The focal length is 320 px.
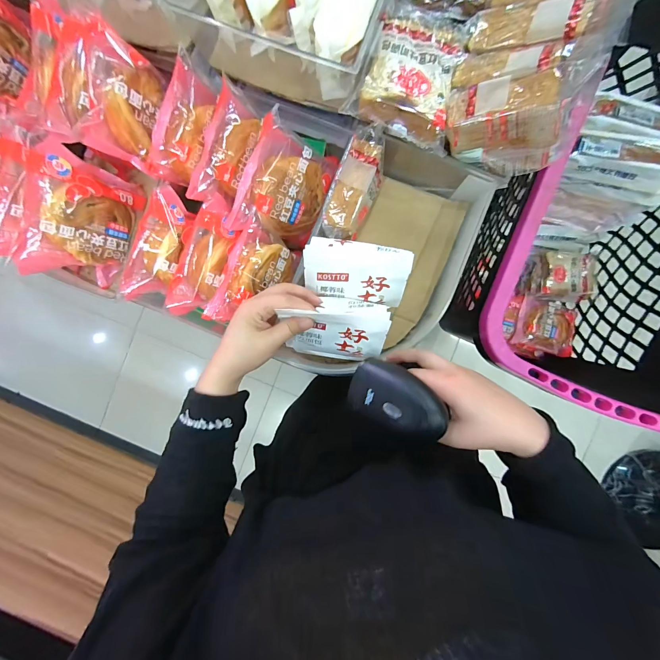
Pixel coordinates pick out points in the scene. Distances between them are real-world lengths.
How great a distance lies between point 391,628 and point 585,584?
0.443 ft

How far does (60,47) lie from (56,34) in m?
0.011

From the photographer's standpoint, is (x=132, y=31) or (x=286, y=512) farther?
(x=132, y=31)

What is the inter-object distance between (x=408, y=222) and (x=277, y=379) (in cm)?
96.3

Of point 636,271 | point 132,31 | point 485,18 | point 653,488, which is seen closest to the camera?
point 485,18

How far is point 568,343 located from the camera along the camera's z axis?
2.418ft

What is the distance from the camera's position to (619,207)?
0.680m

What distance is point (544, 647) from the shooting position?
0.547 feet

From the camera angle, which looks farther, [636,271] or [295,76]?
[636,271]

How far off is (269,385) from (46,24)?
1.096 m

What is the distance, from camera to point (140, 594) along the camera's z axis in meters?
0.239

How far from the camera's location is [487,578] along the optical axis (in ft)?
0.647

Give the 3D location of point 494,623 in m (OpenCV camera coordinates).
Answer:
(0.091, 0.161, 0.174)

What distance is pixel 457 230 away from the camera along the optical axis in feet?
1.433

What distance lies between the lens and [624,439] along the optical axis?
3.902 feet

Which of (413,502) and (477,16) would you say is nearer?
(413,502)

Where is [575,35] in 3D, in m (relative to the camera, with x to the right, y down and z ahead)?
(0.221, -0.266, 0.285)

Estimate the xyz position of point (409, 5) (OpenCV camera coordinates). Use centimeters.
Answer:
(8.5, -34.5, 33.5)

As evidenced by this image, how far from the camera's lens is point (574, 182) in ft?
2.093

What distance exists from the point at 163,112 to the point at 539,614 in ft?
1.707

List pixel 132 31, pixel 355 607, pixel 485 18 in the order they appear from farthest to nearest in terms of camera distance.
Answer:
1. pixel 132 31
2. pixel 485 18
3. pixel 355 607

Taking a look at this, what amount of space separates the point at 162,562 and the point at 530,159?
536 mm

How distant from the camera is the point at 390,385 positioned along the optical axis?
0.284 metres
